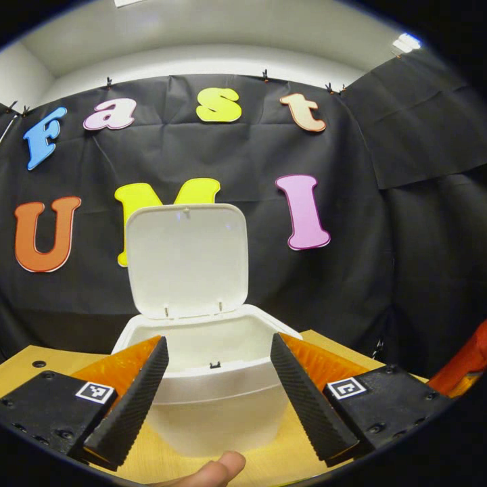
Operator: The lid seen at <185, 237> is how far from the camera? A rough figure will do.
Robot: About 31 cm from the camera.
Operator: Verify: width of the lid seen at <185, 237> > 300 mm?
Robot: nope
